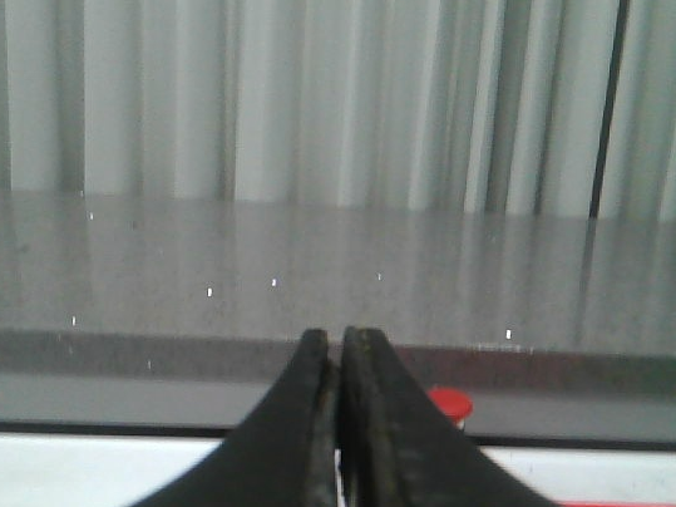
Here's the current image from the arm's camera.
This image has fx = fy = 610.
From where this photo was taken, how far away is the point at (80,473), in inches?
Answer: 19.9
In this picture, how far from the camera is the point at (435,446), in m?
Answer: 0.078
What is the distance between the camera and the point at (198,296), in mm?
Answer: 634
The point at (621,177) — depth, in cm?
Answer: 115.1
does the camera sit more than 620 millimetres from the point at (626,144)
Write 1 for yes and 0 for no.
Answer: 1
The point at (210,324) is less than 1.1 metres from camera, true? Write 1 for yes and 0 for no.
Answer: 1
